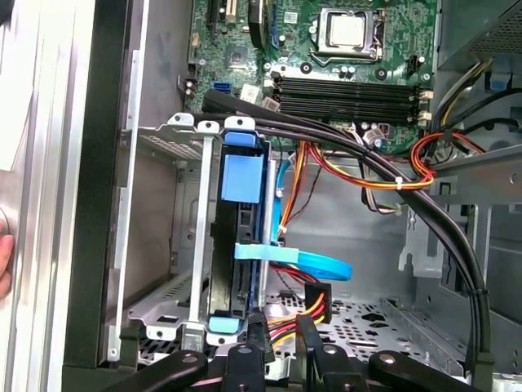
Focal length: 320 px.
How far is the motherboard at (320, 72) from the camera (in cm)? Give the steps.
Real size ≈ 24.3 cm
Endpoints: (187, 66), (430, 77)
Size in the image = √((430 − 187)² + (77 − 66)²) = 243 px
Distance = focal length × real size / size in the image = 320 × 24.3 / 243 = 32.0 cm
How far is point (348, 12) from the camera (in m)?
0.319
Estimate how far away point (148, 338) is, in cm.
18.3
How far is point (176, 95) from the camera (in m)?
0.308
